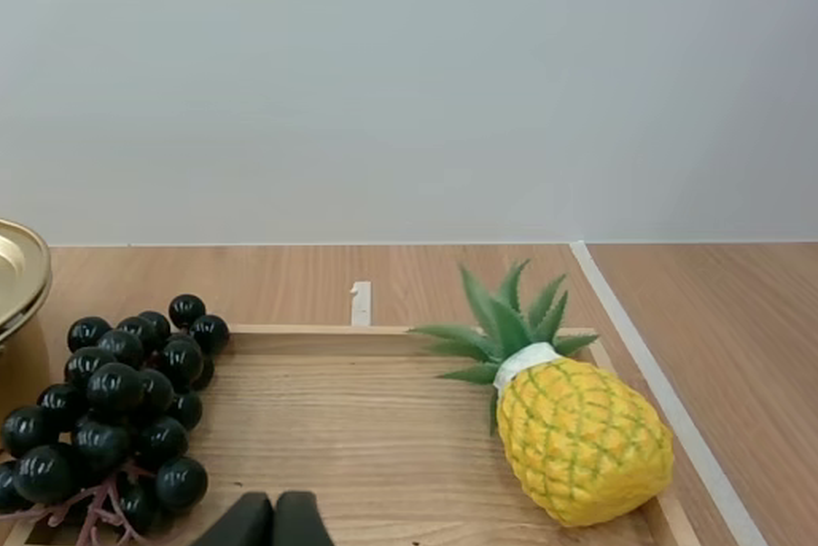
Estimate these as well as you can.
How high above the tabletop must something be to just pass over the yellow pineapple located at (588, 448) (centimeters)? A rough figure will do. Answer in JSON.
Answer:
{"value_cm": 7}
